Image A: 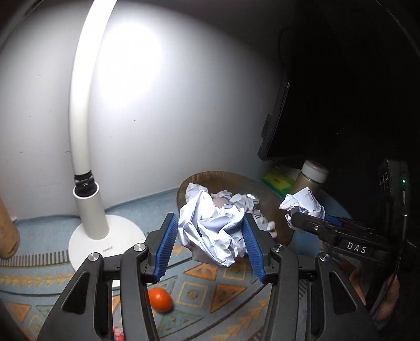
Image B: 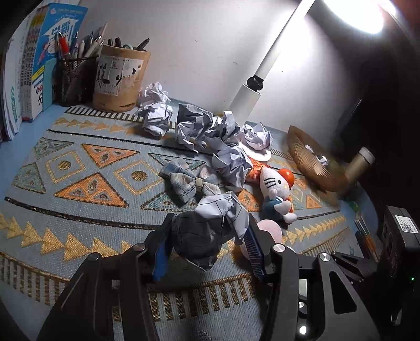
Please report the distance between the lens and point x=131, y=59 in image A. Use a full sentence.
The distance from the camera to point x=131, y=59 in image A is 19.0cm.
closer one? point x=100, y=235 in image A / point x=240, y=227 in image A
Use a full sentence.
Weighing point x=100, y=235 in image A against point x=240, y=227 in image A for camera distance, the nearer is point x=240, y=227 in image A.
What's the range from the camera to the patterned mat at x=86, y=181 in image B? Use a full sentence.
Looking through the camera, the patterned mat at x=86, y=181 in image B is about 14.0cm away.
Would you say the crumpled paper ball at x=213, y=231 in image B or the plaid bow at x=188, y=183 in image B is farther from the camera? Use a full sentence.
Between the crumpled paper ball at x=213, y=231 in image B and the plaid bow at x=188, y=183 in image B, the more distant from the lens is the plaid bow.
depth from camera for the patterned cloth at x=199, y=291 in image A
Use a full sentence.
The z-distance from the camera to the patterned cloth at x=199, y=291 in image A is 22.0cm.
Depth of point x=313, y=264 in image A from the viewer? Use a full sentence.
The camera is separated from point x=313, y=264 in image A by 6.1cm.
